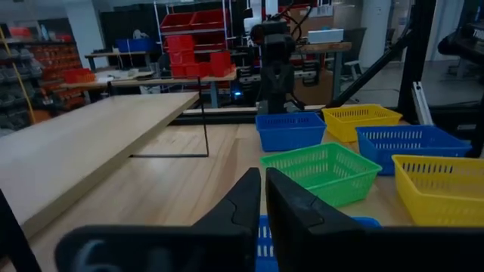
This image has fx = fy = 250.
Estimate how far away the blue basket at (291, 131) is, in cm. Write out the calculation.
True size ≈ 14.3 cm
Edges: (259, 133), (324, 129)
Apparent size = √((324 − 259)² + (133 − 129)²) = 65 px
Depth = focal length × true size / apparent size = 250 × 14.3 / 65 = 55.0 cm
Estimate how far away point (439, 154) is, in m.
0.409
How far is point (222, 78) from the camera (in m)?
2.301
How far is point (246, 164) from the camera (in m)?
0.517
